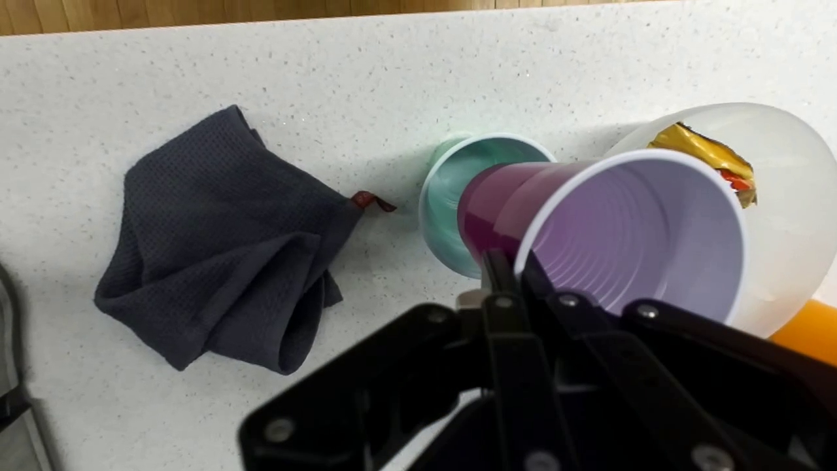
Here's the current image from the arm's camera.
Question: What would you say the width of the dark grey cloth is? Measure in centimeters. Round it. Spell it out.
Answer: Eighteen centimetres

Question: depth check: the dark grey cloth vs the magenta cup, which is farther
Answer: The dark grey cloth

